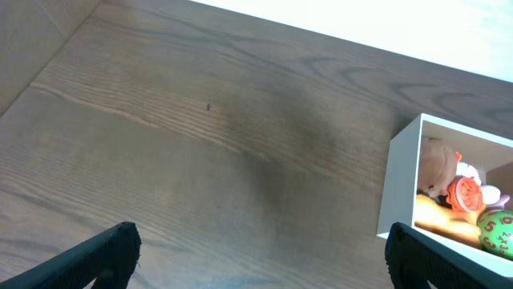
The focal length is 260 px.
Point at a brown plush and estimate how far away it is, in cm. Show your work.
Position in the image: (437, 163)
Edge pixels: (434, 198), (440, 140)
Span in pixels = √((440 - 434)² + (198 - 140)²) = 58 px
True span ≈ 9.0 cm
Depth = focal length · true span / span in pixels = 260 · 9.0 / 58 = 40.3 cm
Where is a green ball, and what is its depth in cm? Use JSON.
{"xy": [495, 220], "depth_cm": 36.2}
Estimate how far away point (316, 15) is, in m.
0.58
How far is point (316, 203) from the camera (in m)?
0.44
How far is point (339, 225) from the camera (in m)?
0.43
